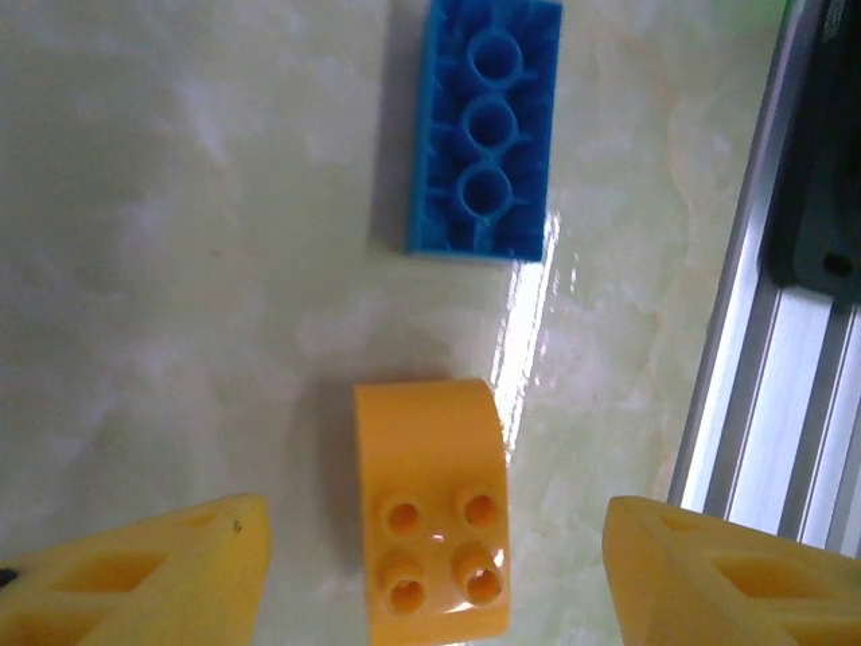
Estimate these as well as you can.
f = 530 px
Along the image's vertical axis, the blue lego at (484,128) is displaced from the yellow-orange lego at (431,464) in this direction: up.
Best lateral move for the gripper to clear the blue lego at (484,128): left.
